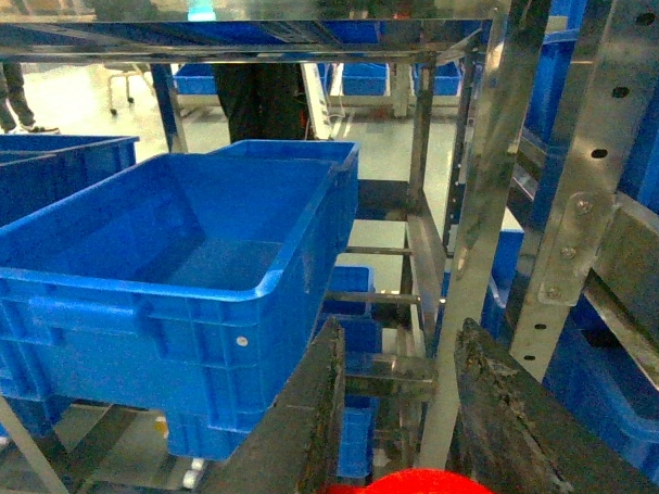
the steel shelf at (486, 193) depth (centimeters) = 37.5
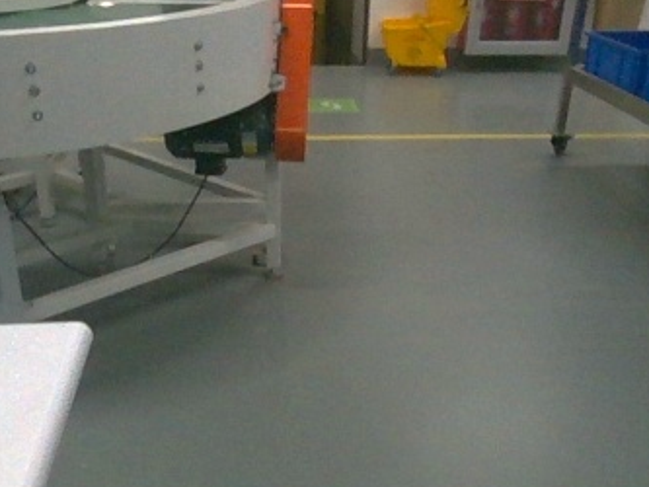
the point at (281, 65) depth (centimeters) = 213.7
